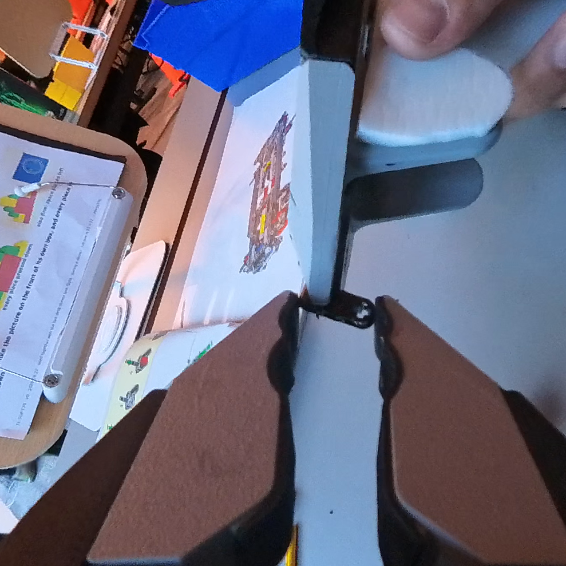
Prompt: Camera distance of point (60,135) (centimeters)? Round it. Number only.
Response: 53

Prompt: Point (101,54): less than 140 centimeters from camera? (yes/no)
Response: no

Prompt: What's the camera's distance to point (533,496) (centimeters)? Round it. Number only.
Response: 6

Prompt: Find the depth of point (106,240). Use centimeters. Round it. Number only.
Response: 47

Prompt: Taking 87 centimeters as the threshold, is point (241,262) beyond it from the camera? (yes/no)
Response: no

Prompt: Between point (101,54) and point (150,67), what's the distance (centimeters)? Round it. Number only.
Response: 289

